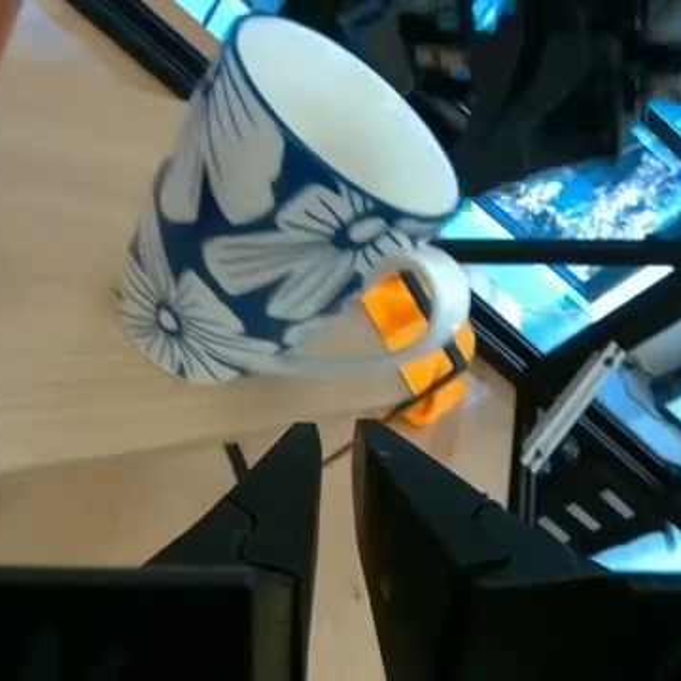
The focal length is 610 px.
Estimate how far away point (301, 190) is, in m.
0.15
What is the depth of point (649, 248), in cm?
55.0
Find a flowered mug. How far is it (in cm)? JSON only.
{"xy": [275, 209], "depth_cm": 15.9}
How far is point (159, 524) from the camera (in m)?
0.35
